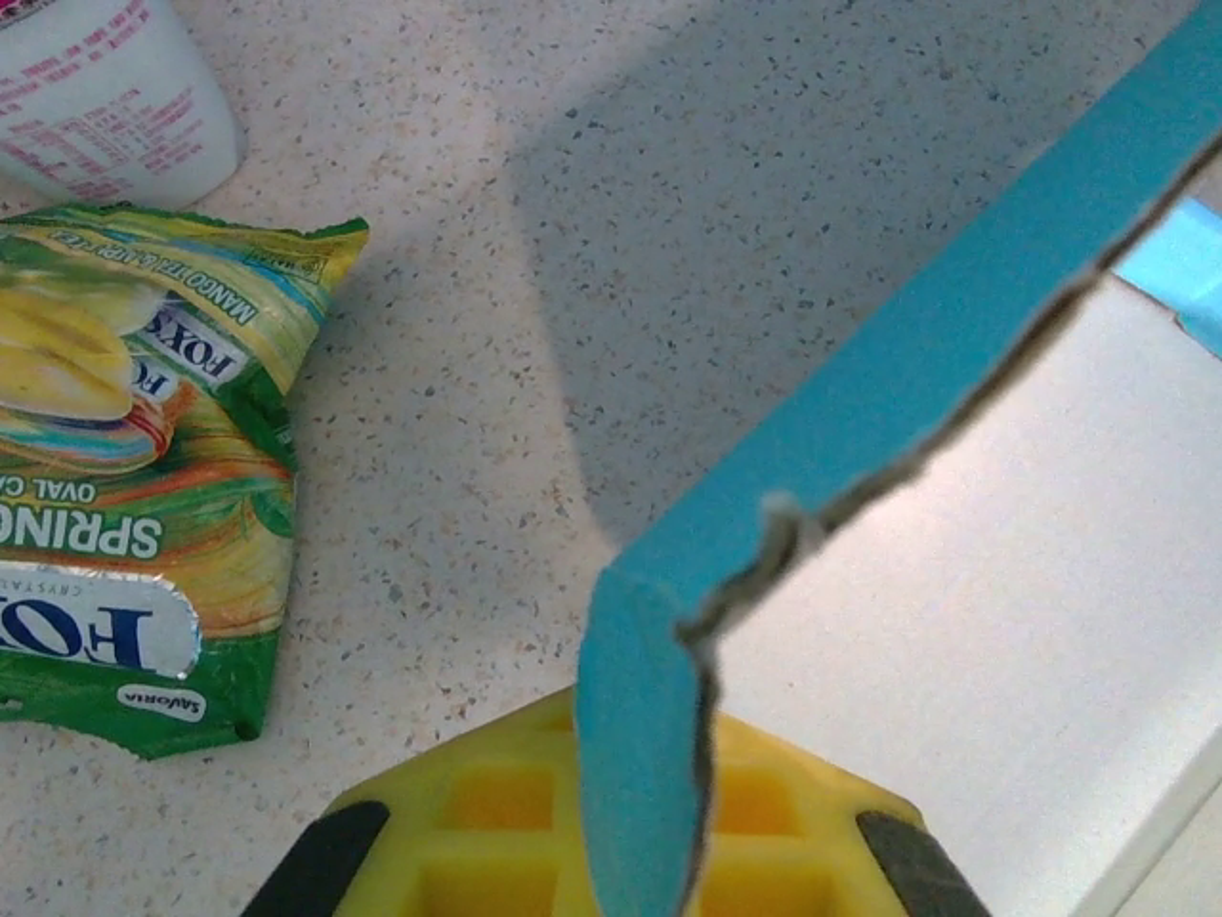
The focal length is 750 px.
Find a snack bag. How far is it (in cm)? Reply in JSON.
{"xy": [159, 333], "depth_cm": 18.7}
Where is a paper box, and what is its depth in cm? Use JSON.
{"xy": [995, 640], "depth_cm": 20.6}
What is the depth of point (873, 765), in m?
0.20
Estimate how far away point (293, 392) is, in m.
0.24
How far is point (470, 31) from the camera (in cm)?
26.8
